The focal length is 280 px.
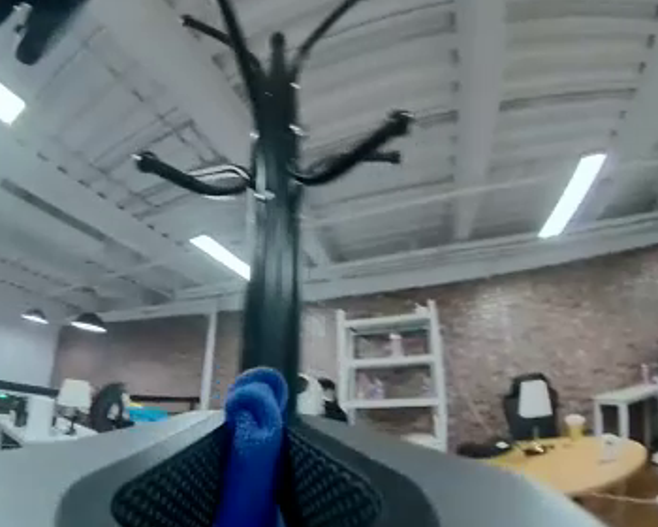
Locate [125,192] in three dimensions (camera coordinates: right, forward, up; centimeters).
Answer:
(-201.9, 234.6, 75.3)

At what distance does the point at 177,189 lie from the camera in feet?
7.996

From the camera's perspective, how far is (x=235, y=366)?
148.97 inches

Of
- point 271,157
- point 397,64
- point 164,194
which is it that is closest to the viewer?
point 271,157

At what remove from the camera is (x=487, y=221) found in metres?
3.290

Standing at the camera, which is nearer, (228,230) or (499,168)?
(499,168)

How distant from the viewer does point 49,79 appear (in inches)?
45.34

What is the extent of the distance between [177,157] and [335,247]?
225.3 cm

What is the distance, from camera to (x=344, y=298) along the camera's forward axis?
3.789 meters

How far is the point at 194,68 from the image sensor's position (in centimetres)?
126.1

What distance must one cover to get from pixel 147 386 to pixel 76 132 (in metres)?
4.130

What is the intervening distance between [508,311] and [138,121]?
161.73 inches

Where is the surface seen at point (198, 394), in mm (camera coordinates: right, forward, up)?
(-1884, 3688, -1988)

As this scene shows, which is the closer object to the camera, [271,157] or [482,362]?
[271,157]

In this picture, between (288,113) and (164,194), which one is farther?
(164,194)

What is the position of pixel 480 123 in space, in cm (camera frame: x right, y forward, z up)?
(104.5, 179.5, 92.1)

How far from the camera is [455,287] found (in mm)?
3466

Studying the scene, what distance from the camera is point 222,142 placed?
1639mm

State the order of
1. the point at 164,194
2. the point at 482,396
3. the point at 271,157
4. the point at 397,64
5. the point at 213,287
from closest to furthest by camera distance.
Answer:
1. the point at 271,157
2. the point at 397,64
3. the point at 164,194
4. the point at 482,396
5. the point at 213,287

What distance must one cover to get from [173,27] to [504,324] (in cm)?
395.2

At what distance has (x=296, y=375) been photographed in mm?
213

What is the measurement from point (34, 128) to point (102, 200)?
1048 mm

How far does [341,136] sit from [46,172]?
2683mm
